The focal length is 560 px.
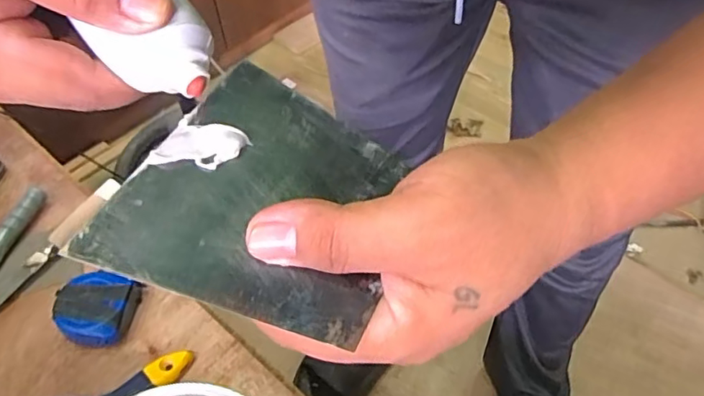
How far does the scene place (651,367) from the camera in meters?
0.891

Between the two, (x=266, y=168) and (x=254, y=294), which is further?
(x=266, y=168)

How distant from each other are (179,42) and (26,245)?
0.588 m

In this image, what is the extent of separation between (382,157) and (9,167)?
73.7 cm

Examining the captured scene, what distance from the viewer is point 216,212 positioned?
201mm

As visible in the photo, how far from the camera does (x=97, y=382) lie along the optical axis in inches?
22.57

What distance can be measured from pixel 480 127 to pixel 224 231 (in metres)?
1.163

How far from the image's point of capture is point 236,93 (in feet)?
0.771

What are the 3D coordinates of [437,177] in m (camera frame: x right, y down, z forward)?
(0.027, -0.007, 0.178)

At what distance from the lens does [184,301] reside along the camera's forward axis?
2.083ft

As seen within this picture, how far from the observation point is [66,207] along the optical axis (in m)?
0.730

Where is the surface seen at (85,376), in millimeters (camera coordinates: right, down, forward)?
(-277, 185, 578)

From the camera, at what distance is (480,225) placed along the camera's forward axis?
17.1 cm

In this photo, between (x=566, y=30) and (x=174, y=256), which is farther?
(x=566, y=30)

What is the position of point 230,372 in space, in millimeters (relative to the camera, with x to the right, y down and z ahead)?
(-125, 180, 574)

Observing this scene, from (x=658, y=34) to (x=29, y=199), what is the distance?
2.341 feet

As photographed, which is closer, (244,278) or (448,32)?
(244,278)

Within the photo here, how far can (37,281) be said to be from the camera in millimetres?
649

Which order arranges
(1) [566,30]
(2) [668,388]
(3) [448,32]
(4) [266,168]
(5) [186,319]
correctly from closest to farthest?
(4) [266,168]
(1) [566,30]
(3) [448,32]
(5) [186,319]
(2) [668,388]

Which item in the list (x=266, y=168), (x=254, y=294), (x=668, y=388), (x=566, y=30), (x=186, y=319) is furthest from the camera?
(x=668, y=388)

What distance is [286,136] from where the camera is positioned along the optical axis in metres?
0.226

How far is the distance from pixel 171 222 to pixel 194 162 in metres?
0.028

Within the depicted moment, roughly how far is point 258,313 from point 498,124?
1177 millimetres
